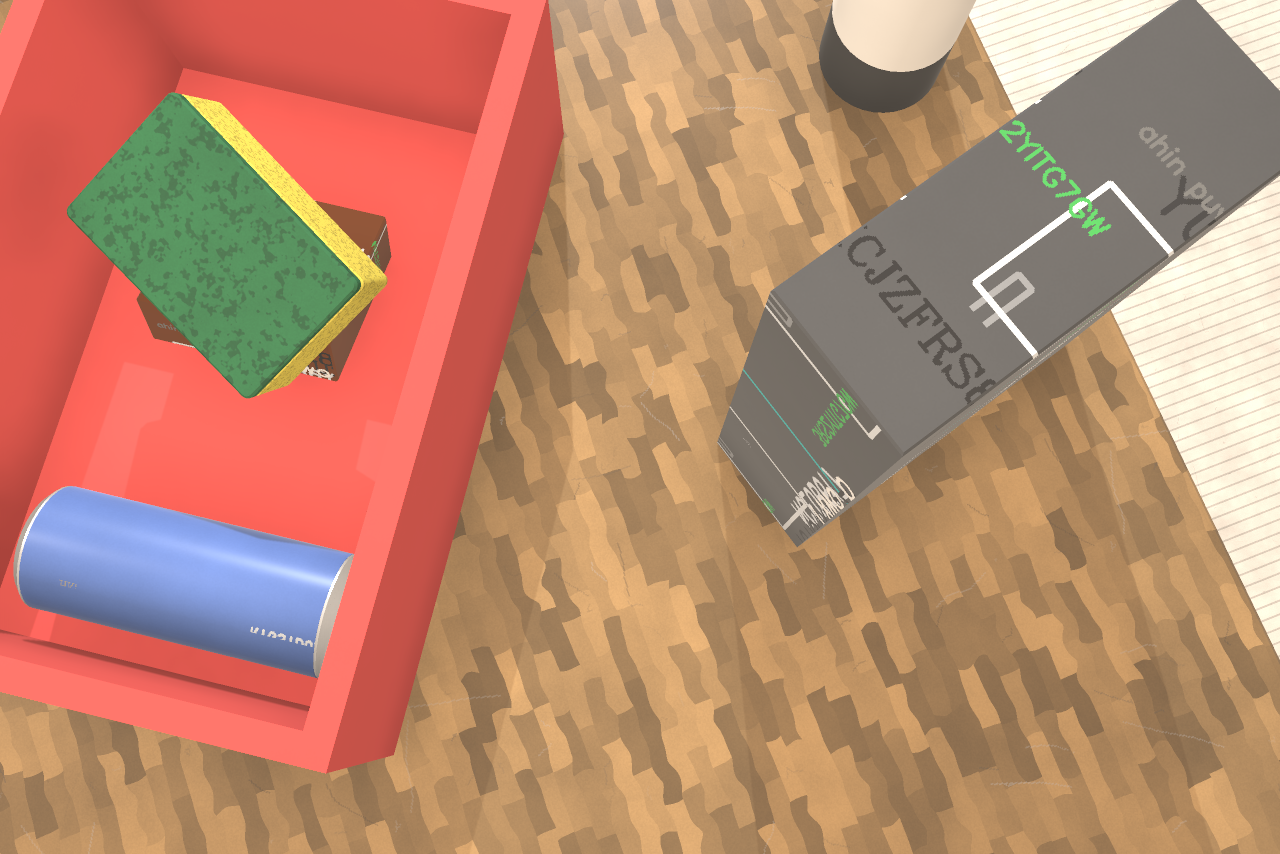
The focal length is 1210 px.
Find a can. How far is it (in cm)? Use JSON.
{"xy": [181, 578], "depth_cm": 48.3}
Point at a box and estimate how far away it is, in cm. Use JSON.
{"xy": [997, 264], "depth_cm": 34.5}
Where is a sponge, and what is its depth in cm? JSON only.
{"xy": [226, 244], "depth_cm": 46.5}
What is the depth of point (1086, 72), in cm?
35.9
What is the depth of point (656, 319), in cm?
56.6
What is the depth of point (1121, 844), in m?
0.518
